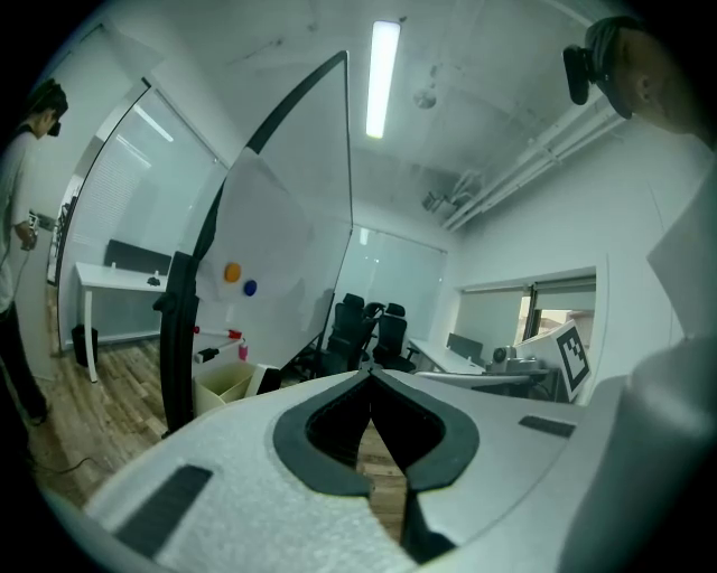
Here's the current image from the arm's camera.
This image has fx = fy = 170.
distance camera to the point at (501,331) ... 165.9 centimetres.
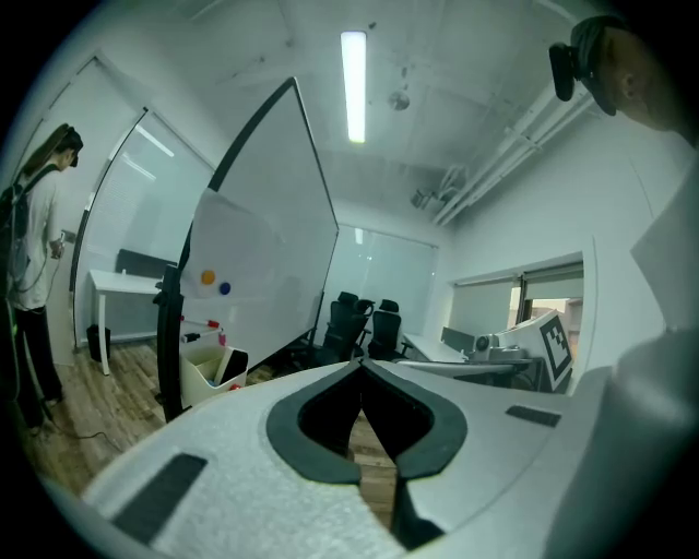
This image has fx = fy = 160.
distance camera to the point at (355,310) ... 163.7 centimetres.
